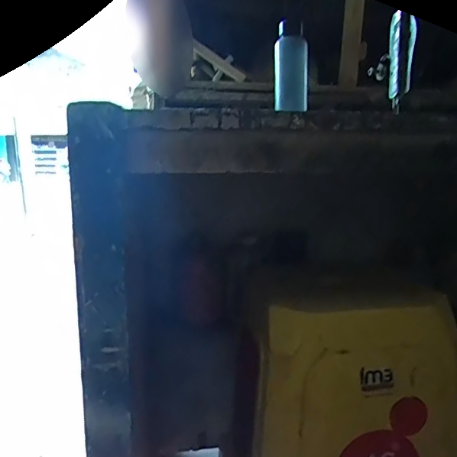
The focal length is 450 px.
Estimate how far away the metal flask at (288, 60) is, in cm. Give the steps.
Endpoints: (288, 20), (288, 112)
Actual size: about 17.2 cm
Size in the image = 112 - 20 = 92 px
Depth = focal length * actual size / size in the image = 450 * 17.2 / 92 = 84.1 cm
